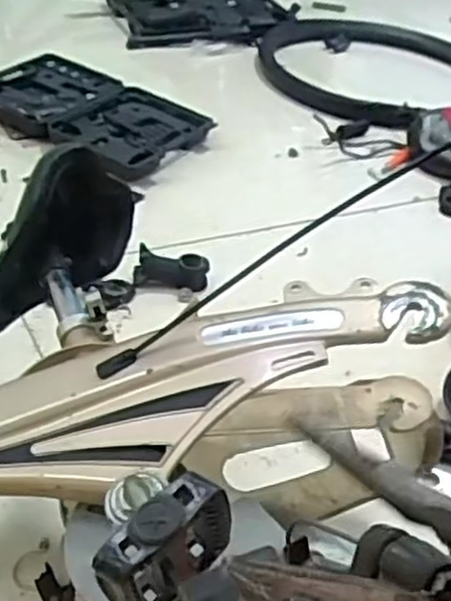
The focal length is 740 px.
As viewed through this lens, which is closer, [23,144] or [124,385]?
[124,385]

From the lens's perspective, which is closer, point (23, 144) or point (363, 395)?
point (363, 395)

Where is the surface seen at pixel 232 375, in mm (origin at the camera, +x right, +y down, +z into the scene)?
(5, 56, 542)

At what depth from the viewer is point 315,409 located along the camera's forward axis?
642 mm

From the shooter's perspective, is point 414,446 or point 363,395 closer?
point 363,395

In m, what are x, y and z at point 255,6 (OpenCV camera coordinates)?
(0.058, -0.660, 1.864)

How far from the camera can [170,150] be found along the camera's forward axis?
1.29m

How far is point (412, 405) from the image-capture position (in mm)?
639

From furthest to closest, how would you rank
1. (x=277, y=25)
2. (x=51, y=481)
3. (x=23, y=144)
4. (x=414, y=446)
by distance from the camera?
(x=277, y=25), (x=23, y=144), (x=414, y=446), (x=51, y=481)

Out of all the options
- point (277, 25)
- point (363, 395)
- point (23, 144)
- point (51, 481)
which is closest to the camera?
point (51, 481)

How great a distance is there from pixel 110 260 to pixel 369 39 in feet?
4.25

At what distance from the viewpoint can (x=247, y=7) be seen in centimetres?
185.5

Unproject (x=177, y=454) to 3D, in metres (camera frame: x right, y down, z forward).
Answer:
(-0.034, 0.112, 0.527)

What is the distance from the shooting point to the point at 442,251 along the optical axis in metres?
1.23

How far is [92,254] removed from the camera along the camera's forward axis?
0.74 meters

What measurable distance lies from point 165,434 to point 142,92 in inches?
39.72

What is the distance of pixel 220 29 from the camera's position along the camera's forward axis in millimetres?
1747

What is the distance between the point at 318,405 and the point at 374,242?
24.71 inches

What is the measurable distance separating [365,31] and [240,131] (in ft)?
2.09

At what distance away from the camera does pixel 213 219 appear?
3.795ft

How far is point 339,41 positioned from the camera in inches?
71.79

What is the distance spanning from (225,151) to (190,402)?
0.87 m

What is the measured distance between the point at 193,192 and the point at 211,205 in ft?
0.15
